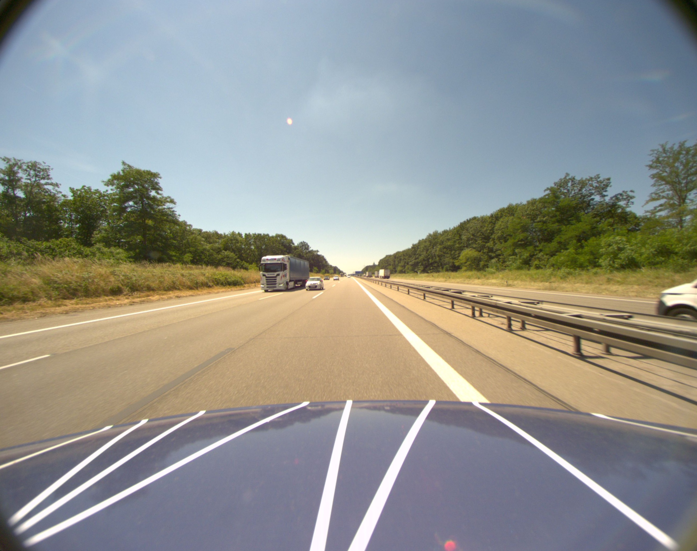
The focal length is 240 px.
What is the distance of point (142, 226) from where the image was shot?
29221 mm

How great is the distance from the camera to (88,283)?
1540 centimetres

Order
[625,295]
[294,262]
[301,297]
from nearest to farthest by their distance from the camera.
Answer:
[301,297] → [625,295] → [294,262]

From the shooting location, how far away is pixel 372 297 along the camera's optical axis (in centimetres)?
1659

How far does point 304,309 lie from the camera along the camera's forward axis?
39.2ft

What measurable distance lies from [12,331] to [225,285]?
73.2ft

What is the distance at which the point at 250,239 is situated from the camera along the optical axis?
7146 centimetres

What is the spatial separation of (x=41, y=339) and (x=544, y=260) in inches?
2102

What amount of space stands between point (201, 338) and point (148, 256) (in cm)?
3148

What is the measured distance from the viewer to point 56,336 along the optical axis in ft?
25.5

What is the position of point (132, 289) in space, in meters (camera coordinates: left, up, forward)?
(15.93, -0.80, 17.94)

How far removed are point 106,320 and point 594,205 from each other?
7409 centimetres

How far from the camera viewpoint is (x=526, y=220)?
4846 cm

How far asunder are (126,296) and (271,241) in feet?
196

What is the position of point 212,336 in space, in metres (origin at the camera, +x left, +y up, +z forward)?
(3.99, -1.67, 7.07)

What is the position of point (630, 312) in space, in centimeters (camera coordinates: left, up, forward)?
(-1240, -150, 1079)

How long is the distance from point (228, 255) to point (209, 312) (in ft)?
195

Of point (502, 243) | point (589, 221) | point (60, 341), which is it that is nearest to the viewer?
point (60, 341)

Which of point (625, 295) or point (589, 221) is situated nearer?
point (625, 295)

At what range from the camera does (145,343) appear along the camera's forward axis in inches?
251

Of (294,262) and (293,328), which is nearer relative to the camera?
(293,328)

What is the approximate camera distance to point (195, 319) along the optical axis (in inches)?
397

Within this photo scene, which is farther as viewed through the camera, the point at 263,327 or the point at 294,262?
the point at 294,262
